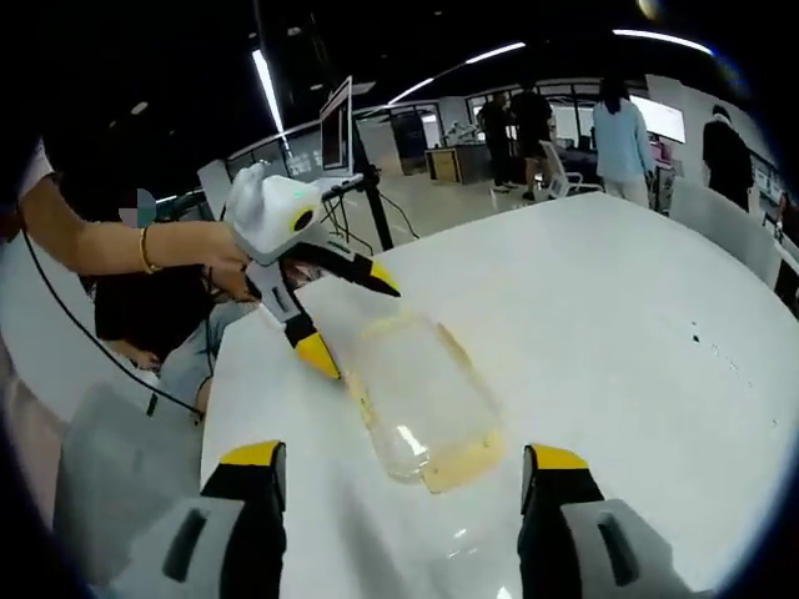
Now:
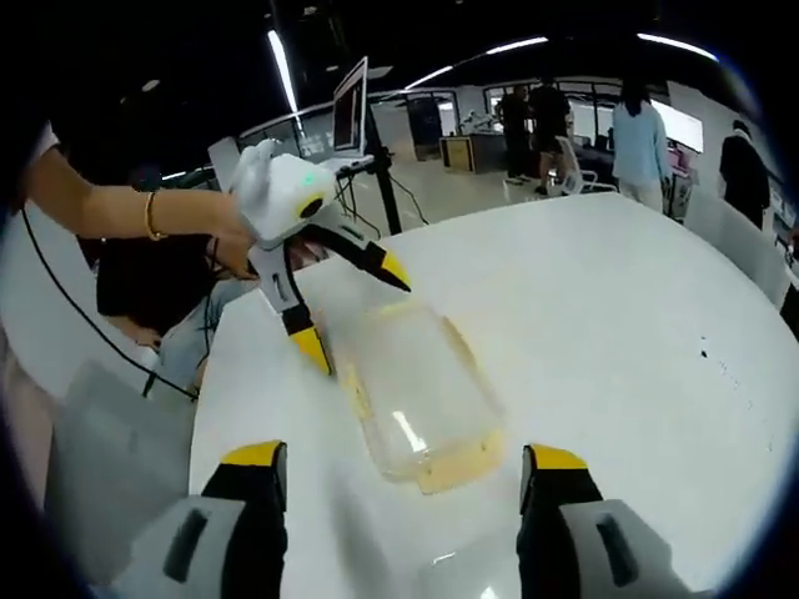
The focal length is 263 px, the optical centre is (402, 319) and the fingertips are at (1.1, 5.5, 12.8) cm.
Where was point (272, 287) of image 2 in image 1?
[273, 300]
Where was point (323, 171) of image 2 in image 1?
[313, 189]
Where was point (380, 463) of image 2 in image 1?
[386, 465]
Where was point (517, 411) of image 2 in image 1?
[515, 410]
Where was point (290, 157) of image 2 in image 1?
[279, 178]
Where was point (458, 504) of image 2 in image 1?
[464, 501]
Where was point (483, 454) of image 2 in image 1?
[486, 450]
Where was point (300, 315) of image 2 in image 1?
[302, 323]
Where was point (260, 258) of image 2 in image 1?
[258, 274]
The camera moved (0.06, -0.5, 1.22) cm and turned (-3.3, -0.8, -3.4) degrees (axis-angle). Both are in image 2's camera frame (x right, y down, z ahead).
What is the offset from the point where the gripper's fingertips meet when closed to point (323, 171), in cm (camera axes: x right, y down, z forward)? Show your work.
In image 1: (313, 189)
Lens distortion: too large to triangulate
Depth ≈ 17.5 cm
Right of the camera ≈ -6.1 cm
Down from the camera ≈ -11.6 cm
From the fingertips = (right, down, depth) − fingertips = (-6.1, -11.6, 17.5) − (1.1, 5.5, 12.8) = (-7.2, -17.1, 4.7) cm
Between the fingers? no
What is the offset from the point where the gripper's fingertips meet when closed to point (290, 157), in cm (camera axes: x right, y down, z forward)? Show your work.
In image 1: (279, 178)
Lens distortion: too large to triangulate
Depth ≈ 16.5 cm
Right of the camera ≈ -8.8 cm
Down from the camera ≈ -12.8 cm
From the fingertips = (right, down, depth) − fingertips = (-8.8, -12.8, 16.5) − (1.1, 5.5, 12.8) = (-9.9, -18.3, 3.7) cm
Between the fingers? no
